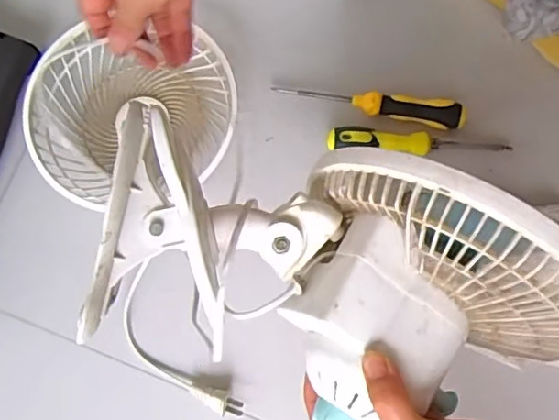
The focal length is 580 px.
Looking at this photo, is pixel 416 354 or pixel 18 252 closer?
pixel 416 354

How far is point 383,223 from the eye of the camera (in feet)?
1.107

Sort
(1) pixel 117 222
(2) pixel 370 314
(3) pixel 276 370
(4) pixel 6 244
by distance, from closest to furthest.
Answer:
(1) pixel 117 222 → (2) pixel 370 314 → (3) pixel 276 370 → (4) pixel 6 244

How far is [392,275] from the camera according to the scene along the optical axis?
34.0 cm

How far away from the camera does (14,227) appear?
0.641 metres

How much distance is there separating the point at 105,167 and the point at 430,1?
43.6 centimetres

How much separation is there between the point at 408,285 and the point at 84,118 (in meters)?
0.417

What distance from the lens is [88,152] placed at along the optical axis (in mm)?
608

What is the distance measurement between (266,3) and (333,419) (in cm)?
49.6

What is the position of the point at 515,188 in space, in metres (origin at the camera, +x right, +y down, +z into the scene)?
(0.245, -0.022, 0.605)

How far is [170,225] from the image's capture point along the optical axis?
1.035 feet

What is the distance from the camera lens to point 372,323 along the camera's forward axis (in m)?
0.331

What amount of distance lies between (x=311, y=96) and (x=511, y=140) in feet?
0.730

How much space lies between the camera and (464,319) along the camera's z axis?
0.349 meters

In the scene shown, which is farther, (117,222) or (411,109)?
(411,109)

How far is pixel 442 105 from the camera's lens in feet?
1.988

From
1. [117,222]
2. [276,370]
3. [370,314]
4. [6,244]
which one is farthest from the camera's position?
[6,244]

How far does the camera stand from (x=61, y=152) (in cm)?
59.4

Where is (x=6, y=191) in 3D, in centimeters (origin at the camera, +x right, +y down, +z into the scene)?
(-29.4, -2.0, 62.9)

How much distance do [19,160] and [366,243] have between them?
1.470ft

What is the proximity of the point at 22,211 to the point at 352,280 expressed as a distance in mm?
456

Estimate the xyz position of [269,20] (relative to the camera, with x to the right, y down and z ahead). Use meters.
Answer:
(-0.011, -0.223, 0.687)
